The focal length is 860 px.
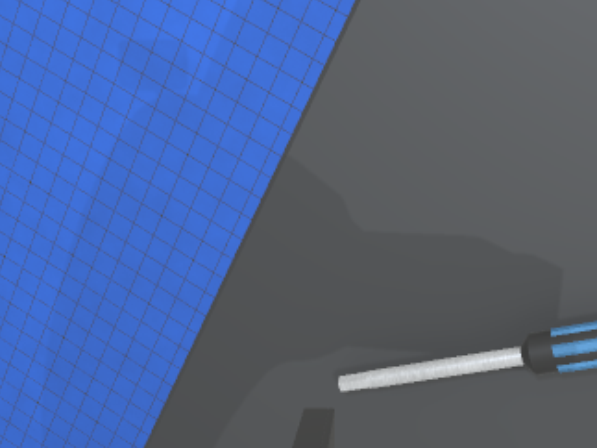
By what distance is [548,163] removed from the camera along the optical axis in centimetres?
23.9

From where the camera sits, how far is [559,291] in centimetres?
24.9

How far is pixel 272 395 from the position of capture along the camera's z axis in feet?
0.973

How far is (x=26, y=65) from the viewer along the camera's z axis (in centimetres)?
143.3
